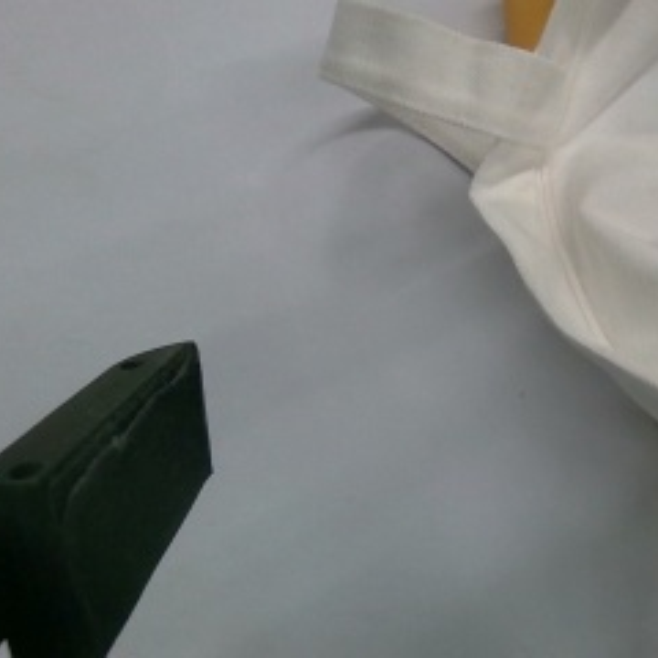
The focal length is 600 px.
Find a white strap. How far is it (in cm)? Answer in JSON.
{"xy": [470, 89], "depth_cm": 16.5}
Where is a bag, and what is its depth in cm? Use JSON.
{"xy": [601, 130], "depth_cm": 19.0}
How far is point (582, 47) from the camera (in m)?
0.18
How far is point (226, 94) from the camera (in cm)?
23.0
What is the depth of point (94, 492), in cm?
6.5
